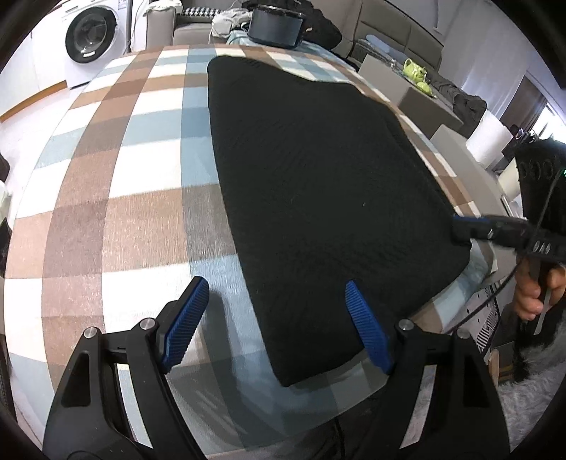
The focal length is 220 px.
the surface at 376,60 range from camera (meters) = 0.806
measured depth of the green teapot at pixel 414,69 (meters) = 0.771
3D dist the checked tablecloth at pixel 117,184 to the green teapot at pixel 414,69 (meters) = 1.345
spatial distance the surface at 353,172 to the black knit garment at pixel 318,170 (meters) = 0.040
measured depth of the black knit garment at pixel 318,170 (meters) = 0.190
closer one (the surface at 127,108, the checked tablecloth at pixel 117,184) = checked tablecloth at pixel 117,184
